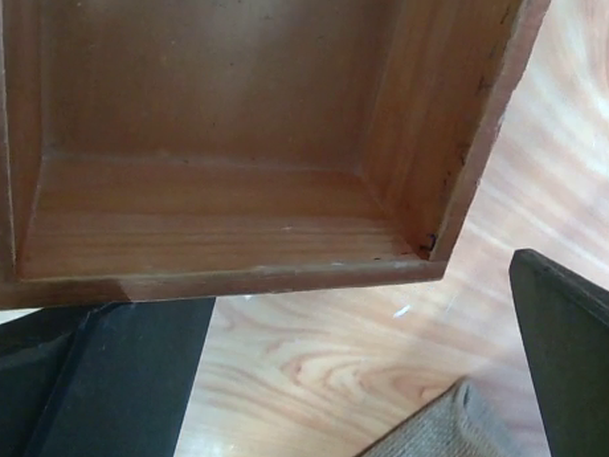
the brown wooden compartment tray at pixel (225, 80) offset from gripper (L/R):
left: 31 mm
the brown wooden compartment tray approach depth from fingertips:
12 mm
